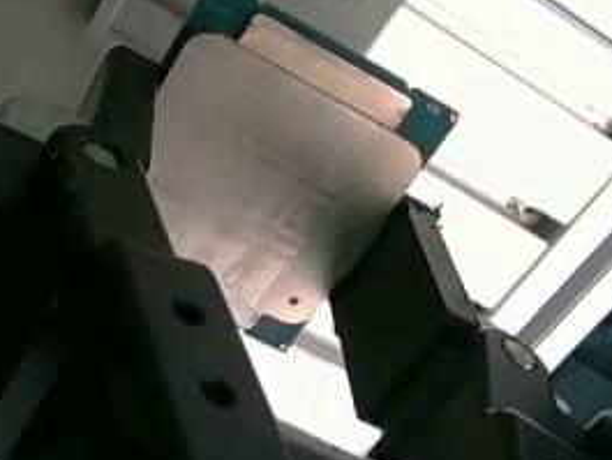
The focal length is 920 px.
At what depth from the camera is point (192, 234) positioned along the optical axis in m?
0.145

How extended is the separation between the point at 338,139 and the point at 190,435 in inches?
3.02

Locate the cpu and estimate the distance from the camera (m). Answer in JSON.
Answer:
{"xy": [294, 181], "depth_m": 0.143}

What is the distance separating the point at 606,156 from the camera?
307 mm

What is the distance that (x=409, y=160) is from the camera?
0.470 ft

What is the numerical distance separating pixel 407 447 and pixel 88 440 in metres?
0.053

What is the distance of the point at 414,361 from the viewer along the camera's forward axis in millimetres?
130

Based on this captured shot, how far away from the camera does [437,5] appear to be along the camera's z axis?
0.904 feet

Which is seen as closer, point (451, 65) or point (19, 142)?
point (19, 142)

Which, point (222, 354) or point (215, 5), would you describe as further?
point (215, 5)

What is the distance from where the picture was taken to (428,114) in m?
0.142

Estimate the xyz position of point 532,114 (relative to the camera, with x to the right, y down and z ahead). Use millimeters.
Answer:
(71, -37, 297)

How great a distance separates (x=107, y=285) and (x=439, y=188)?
0.230 m

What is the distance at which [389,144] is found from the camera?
14.2 centimetres

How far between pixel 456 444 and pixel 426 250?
0.123 feet

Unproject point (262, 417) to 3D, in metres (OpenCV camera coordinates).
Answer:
(-0.004, 0.016, 0.078)

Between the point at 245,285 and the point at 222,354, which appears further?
the point at 245,285

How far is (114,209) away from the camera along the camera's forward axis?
9.7 centimetres
